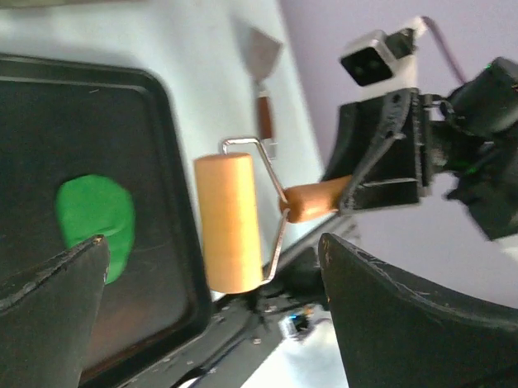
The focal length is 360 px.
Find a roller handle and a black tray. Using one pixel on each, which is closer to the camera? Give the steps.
Roller handle: pixel (312, 198), depth: about 26.9 cm
Black tray: pixel (62, 120), depth: about 38.0 cm
Comparison: 26.9 < 38.0
Closer to the camera: roller handle
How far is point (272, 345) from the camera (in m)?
0.58
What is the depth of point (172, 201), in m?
0.47
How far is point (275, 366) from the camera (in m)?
0.58
